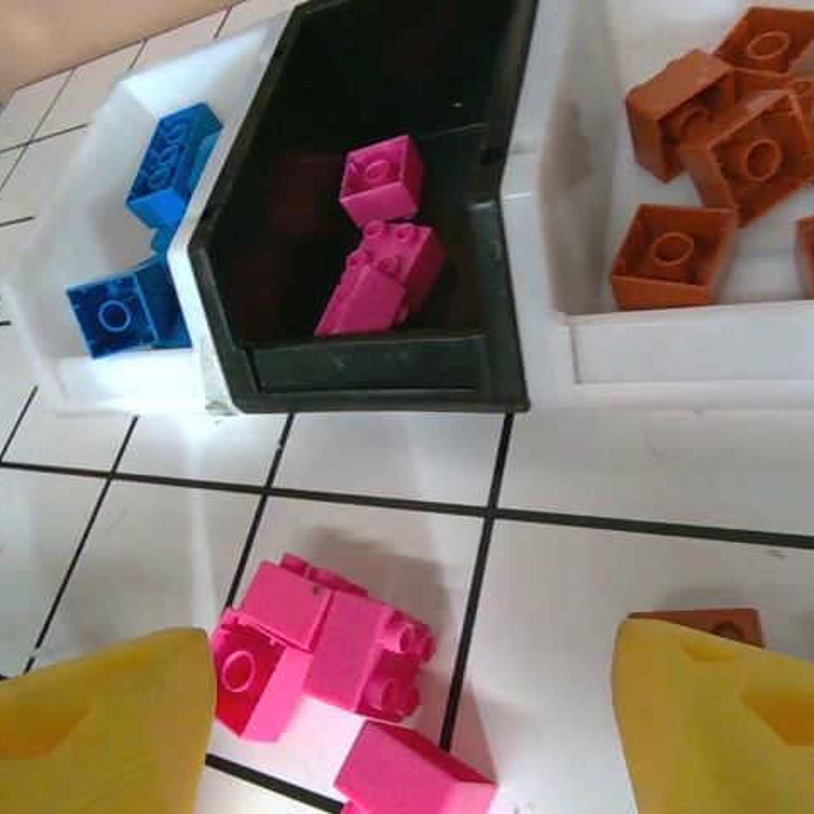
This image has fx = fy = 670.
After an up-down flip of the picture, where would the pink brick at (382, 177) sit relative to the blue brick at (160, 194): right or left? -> right
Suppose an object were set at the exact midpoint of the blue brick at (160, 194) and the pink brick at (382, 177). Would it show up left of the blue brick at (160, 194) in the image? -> no
